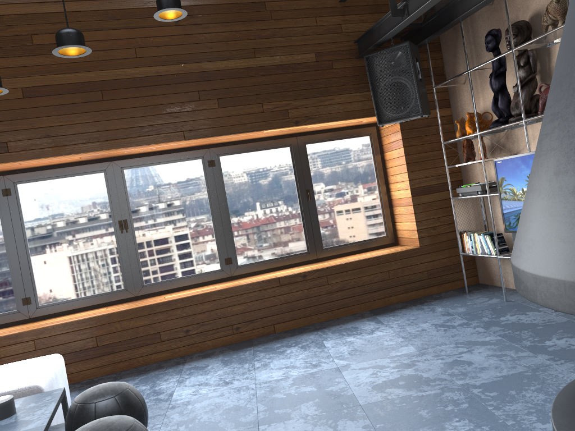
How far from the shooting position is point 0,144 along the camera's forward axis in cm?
419

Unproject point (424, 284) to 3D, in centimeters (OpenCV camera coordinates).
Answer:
(146, 74, 528)

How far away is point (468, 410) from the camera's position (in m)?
2.60

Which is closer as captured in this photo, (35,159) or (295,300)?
(35,159)

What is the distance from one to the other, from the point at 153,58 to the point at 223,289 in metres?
2.23

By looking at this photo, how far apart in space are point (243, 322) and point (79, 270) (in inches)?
65.1

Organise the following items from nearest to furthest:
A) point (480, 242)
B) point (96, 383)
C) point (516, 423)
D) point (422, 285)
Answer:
1. point (516, 423)
2. point (96, 383)
3. point (480, 242)
4. point (422, 285)

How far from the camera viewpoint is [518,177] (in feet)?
13.1

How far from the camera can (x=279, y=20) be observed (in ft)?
16.1

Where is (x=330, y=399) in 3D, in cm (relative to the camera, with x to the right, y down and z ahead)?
(26, 113, 305)

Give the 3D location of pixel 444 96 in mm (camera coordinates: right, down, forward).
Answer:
(1704, -1284, 5406)

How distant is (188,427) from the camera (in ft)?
9.81

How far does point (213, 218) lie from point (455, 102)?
9.38ft

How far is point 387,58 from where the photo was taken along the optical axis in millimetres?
4697

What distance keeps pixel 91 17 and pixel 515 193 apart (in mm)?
3939

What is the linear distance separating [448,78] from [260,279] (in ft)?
9.69

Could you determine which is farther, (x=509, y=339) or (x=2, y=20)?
(x=2, y=20)

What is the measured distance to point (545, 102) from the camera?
3.83 m

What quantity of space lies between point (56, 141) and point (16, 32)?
0.97 m

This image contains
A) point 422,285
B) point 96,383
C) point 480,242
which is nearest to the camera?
point 96,383

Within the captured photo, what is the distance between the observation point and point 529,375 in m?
2.91

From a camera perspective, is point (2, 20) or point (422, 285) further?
point (422, 285)

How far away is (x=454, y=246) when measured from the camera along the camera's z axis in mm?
5397
